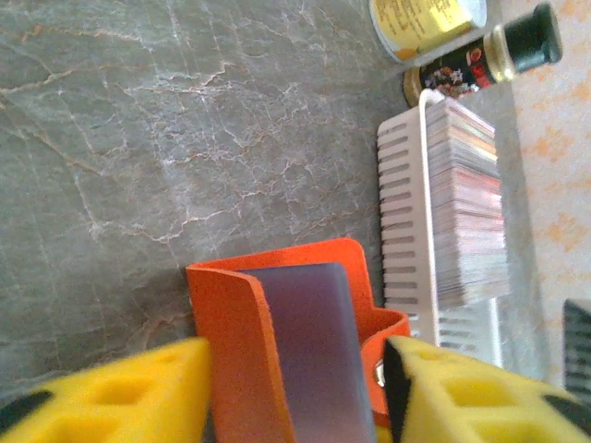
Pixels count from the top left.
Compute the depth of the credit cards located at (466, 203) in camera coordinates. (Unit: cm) 22.6 centimetres.
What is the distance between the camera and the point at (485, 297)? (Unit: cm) 22.5 centimetres.
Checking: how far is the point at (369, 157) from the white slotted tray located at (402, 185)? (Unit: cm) 3.2 centimetres.
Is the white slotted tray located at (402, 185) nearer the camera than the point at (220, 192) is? No.
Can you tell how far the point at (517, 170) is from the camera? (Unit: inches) 21.4 inches.
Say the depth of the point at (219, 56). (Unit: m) 0.175 metres.
